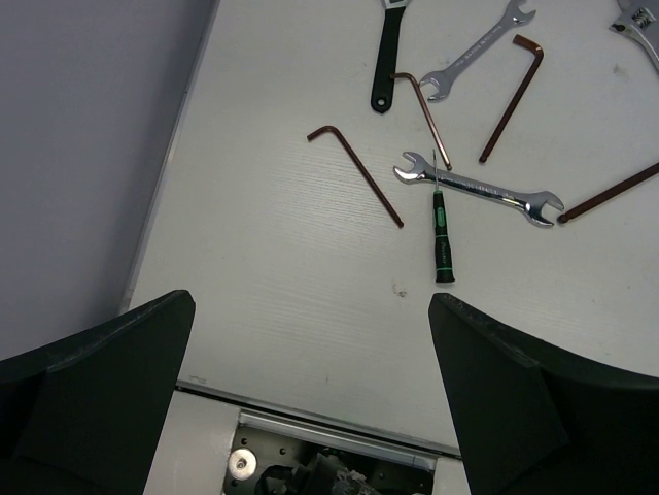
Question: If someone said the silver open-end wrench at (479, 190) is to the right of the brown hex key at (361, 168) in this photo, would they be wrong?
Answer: no

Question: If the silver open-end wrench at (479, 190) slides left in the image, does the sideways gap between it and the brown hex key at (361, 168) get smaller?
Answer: yes

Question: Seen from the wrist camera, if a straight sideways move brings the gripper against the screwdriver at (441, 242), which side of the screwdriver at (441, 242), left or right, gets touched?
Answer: left

